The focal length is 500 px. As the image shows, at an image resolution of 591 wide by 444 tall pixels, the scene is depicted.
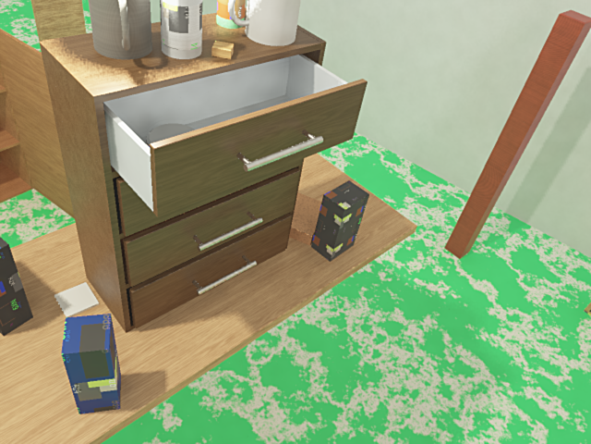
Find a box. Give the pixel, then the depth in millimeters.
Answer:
[339, 219], 1163 millimeters

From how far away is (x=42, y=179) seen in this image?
2.52 m

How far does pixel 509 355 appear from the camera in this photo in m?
2.29

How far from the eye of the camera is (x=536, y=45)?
2551 millimetres

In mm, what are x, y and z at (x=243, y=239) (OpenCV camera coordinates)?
(-113, 37, 1087)

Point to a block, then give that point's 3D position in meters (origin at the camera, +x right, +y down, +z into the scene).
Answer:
(223, 50), at (-0.114, -0.269, 0.793)

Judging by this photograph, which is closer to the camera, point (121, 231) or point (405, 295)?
point (121, 231)

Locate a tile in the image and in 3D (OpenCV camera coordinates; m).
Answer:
(76,300), at (-0.460, 0.164, 1.056)

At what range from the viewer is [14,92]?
222.8 centimetres

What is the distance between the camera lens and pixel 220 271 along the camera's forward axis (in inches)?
43.35

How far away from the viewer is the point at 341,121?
86.6 centimetres

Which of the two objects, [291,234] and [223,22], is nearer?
[223,22]

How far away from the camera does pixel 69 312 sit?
103.3 centimetres

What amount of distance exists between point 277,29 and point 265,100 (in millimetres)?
161

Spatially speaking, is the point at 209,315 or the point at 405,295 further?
the point at 405,295

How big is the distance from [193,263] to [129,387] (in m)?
0.26

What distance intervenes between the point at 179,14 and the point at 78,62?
0.16 metres

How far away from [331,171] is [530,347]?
4.825ft

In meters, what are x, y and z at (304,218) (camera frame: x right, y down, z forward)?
(0.023, -0.008, 1.305)

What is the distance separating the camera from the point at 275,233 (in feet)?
3.82
